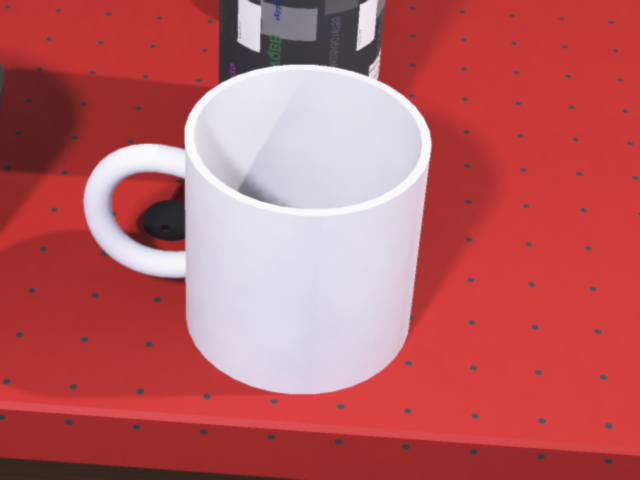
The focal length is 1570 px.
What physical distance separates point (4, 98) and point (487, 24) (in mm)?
231

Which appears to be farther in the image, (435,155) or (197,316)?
(435,155)

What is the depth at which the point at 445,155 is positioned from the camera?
2.207 ft

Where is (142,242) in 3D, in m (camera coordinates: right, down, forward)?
(-0.070, 0.001, 0.621)

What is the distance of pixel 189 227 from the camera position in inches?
21.62

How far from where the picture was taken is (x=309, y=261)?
52.1cm

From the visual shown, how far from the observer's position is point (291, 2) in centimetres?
59.0

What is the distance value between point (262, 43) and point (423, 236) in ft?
0.333

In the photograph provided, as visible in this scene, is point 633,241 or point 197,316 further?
point 633,241

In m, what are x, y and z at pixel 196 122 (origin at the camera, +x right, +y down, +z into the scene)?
(-0.043, -0.041, 0.544)

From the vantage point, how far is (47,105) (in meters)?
0.685

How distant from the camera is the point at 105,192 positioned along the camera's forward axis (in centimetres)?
55.5

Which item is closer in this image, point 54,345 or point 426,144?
point 426,144

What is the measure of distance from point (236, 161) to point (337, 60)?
6.1cm

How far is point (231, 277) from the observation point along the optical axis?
0.537 meters

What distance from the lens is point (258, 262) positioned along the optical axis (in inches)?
20.69

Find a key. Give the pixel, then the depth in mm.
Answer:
[167, 218], 628 mm

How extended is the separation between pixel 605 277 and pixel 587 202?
0.151ft
